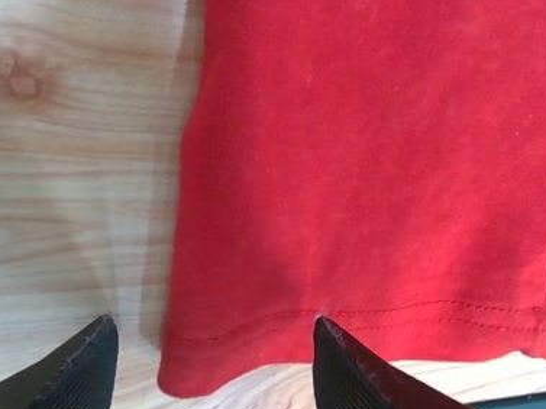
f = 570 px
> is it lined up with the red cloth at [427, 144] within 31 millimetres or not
No
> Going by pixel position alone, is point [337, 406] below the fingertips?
Yes.
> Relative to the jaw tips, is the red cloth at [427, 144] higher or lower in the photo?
The red cloth at [427, 144] is higher in the photo.
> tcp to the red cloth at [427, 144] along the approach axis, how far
Still 30 millimetres.
